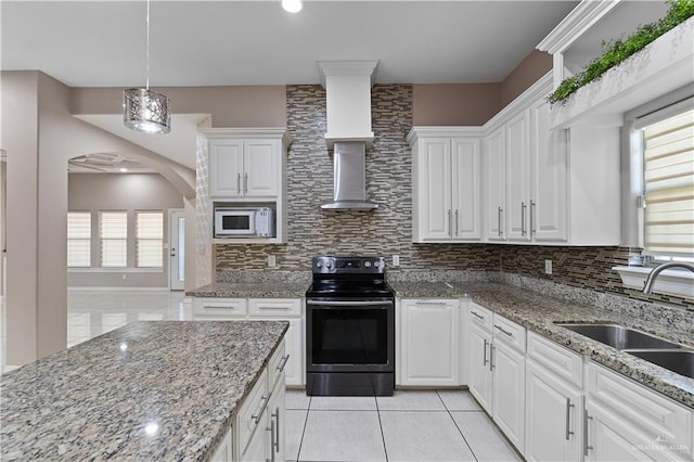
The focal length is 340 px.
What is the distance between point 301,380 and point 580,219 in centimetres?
241

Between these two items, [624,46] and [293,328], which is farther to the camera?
[293,328]

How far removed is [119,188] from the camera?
8.25 m

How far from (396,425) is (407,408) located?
27 cm

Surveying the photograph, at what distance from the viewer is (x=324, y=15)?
8.23 ft

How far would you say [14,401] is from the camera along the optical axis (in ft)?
3.05

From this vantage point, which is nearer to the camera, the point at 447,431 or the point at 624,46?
the point at 624,46

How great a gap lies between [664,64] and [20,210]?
16.4 feet

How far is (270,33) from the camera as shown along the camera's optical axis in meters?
2.72

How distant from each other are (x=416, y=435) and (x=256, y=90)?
3462mm

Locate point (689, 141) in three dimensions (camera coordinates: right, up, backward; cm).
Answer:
(172, 45, -172)

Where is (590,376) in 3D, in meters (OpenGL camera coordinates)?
(1.02, -0.61, -1.43)

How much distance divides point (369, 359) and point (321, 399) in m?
0.51

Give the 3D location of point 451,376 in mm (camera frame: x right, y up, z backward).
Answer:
(887, -1237, -2893)

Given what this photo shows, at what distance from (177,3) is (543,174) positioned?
2774 mm

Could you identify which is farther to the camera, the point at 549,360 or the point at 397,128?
the point at 397,128

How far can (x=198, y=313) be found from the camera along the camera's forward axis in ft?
9.65

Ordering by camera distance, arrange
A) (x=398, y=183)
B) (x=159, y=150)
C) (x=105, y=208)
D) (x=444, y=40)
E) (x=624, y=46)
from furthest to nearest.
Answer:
(x=105, y=208), (x=159, y=150), (x=398, y=183), (x=444, y=40), (x=624, y=46)

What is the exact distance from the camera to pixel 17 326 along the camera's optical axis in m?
3.37

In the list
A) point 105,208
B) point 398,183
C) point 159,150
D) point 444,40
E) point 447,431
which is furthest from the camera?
point 105,208

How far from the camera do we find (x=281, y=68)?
3.26 meters

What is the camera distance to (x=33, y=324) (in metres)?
3.38

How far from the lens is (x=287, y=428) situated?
2.42 meters
